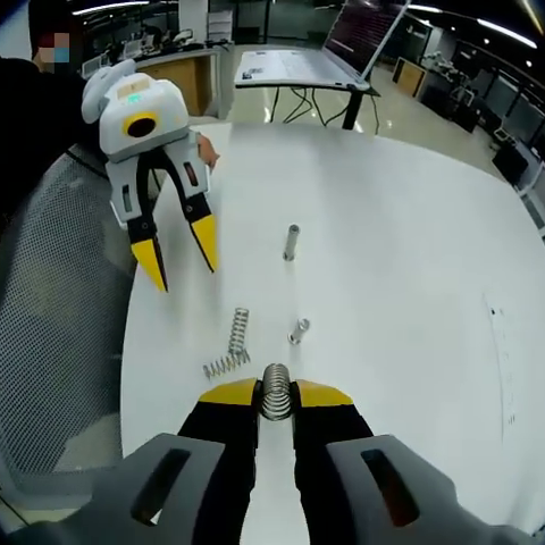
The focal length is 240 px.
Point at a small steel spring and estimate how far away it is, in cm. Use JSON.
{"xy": [235, 346], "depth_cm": 25.8}
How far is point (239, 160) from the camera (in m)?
0.412
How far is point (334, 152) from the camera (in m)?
0.446
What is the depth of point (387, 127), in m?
2.090
